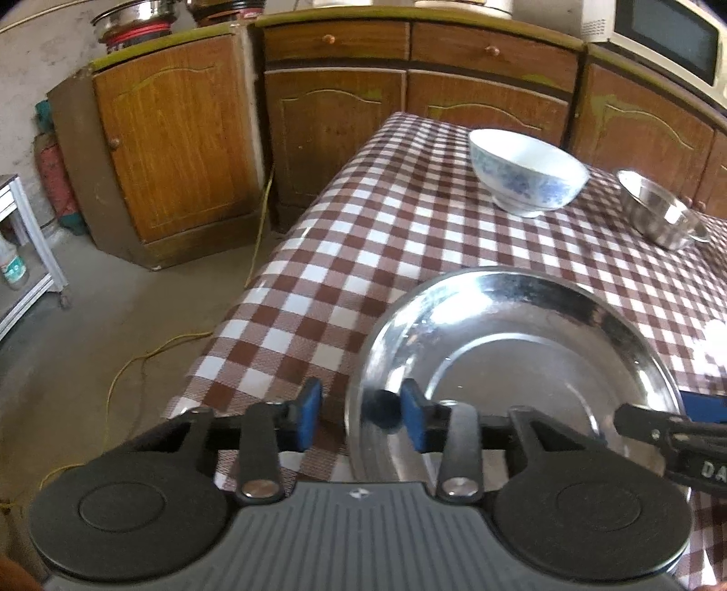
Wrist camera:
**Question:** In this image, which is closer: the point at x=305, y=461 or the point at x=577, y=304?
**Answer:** the point at x=305, y=461

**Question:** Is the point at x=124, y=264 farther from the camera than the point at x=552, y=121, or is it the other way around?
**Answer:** The farther one is the point at x=124, y=264.

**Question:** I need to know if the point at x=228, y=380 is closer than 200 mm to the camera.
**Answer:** Yep

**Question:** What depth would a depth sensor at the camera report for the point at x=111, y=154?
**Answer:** It's 632 mm away.

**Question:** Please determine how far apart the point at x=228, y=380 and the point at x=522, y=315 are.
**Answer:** Best guess: 187 mm.

